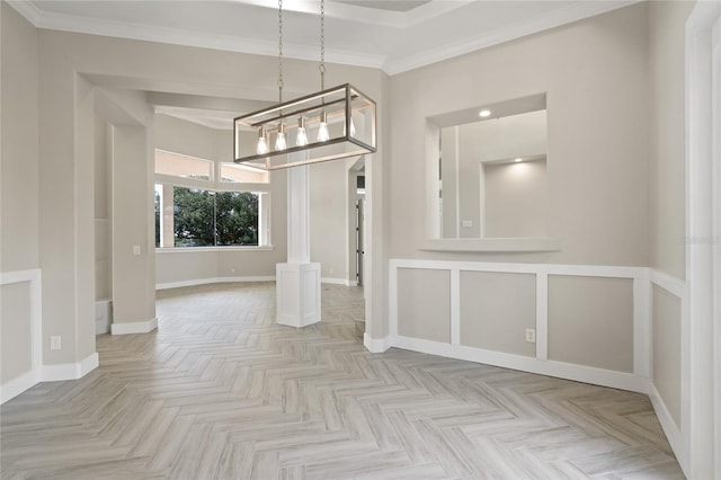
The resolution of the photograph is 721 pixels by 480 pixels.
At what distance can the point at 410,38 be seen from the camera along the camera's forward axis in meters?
3.38

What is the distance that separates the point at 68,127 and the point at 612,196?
176 inches

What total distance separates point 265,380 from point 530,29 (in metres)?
3.74

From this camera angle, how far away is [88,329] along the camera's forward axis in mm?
3227

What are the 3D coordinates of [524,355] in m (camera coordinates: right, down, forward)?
(1.45, 1.02, 3.17)

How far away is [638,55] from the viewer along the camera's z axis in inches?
105

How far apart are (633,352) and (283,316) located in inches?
149

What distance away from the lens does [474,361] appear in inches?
134

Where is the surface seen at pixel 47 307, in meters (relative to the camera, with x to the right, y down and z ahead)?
(-2.61, 0.56, 2.99)

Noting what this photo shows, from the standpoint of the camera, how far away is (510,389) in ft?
9.18

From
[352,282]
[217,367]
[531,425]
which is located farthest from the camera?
[352,282]

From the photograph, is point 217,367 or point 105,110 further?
point 105,110

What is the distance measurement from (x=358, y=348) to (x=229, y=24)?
131 inches

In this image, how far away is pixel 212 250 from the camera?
8867mm

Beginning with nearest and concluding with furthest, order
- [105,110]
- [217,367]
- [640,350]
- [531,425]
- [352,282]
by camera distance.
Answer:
[531,425]
[640,350]
[217,367]
[105,110]
[352,282]

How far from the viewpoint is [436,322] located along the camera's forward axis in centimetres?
364

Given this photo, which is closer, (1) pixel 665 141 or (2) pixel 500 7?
(1) pixel 665 141

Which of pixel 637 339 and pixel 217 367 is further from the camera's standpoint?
pixel 217 367

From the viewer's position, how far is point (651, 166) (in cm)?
256

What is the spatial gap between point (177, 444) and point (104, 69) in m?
3.10

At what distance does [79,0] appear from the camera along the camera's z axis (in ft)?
9.20

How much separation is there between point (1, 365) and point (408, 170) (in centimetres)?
371

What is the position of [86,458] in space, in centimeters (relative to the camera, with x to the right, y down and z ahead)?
(-149, 118, 194)
